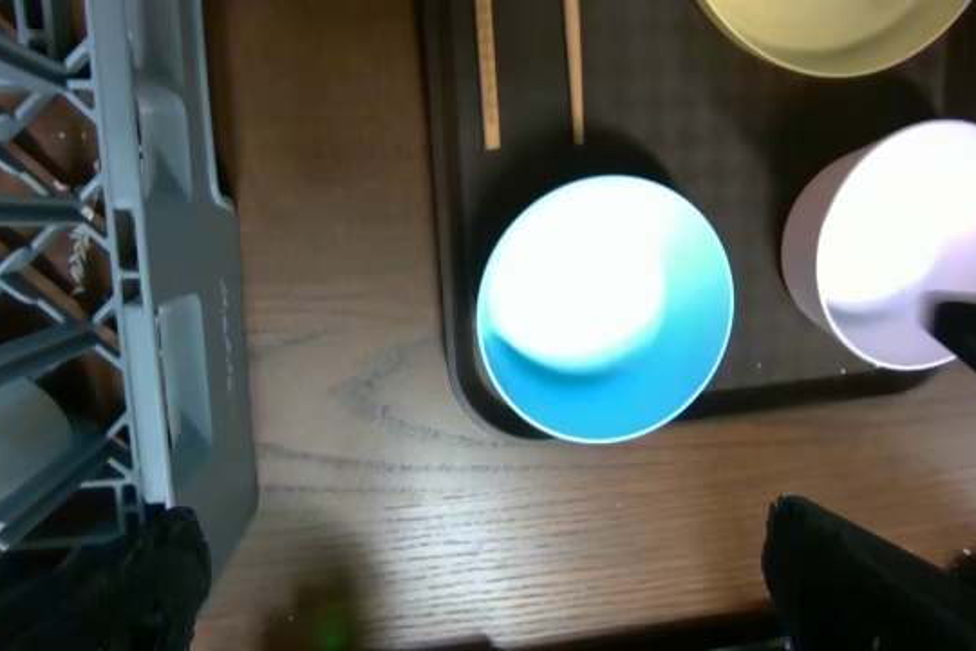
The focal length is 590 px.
Operator: As a diptych made by cutting this image in two, which panel omits the part of the yellow plate at pixel (823,37), right or left?
Robot: Left.
Operator: Suppose the lens faces south horizontally: is the yellow plate at pixel (823,37) more to the west or east of the image centre?
Robot: West.
